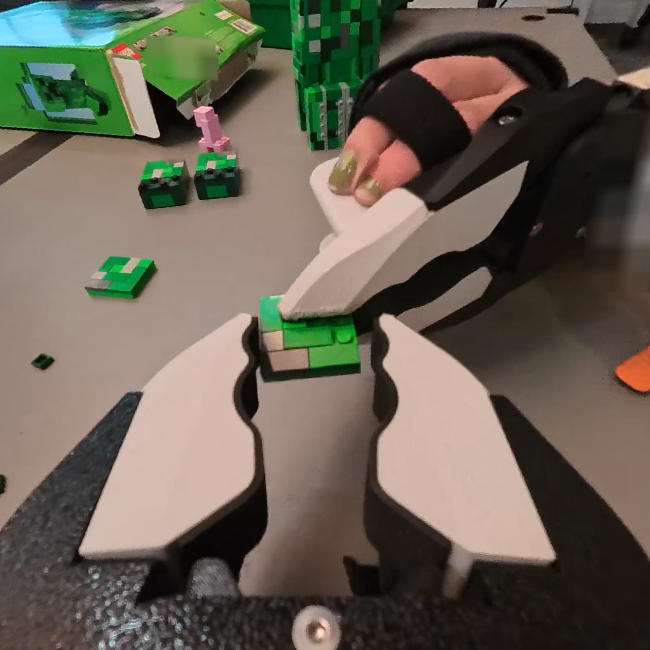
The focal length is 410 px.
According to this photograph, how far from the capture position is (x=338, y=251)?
129 mm

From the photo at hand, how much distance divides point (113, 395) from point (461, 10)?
852mm

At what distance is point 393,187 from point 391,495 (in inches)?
4.16

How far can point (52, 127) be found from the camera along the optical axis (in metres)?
0.44

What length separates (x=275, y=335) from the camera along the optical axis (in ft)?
0.45

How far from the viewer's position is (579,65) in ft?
1.70

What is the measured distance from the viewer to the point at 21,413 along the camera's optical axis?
19.6 cm

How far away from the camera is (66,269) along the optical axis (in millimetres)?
278

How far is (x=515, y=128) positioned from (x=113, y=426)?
0.13 m

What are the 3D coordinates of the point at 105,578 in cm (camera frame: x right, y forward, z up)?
(-3.1, 5.5, -3.6)

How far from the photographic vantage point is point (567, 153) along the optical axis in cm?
14.3

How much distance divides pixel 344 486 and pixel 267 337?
0.248 ft

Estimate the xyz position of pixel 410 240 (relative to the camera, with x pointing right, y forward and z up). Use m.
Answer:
(0.027, 0.129, 0.026)

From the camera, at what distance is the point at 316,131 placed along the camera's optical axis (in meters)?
0.38

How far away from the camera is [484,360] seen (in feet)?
0.69

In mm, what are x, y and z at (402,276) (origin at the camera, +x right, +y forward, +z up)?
(26, 140, 16)
